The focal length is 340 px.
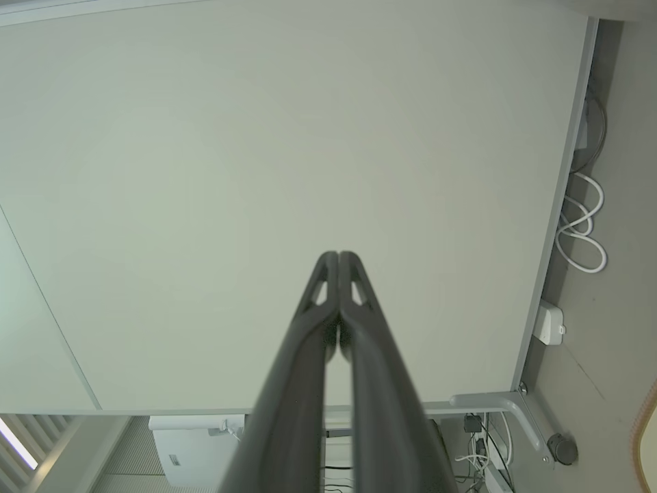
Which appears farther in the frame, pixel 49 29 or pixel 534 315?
pixel 534 315

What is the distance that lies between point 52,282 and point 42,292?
0.045m

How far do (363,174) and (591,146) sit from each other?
18.08 inches

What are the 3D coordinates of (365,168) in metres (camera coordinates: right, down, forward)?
(0.070, -0.149, 0.638)

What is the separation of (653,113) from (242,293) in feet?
2.733

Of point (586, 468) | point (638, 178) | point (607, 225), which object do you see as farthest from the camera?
point (586, 468)

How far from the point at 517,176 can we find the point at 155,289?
0.808 metres

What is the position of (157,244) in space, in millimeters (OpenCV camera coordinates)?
(-364, -5, 722)

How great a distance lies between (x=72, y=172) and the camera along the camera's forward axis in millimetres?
655

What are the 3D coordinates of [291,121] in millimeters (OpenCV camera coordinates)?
(-67, -225, 604)

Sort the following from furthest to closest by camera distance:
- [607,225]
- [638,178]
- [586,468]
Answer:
[586,468] > [607,225] > [638,178]

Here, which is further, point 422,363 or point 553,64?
point 422,363

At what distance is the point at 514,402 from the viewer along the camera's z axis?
879 millimetres

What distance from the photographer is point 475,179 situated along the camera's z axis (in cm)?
63.8

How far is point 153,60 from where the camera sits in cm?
56.6

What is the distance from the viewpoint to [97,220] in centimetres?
69.8

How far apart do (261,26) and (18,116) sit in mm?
483

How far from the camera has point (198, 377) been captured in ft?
2.940

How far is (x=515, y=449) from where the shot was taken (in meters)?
1.042

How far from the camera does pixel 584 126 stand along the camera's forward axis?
618 millimetres

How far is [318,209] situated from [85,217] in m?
0.479

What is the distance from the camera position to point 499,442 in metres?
1.172

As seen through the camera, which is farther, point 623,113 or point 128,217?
point 128,217
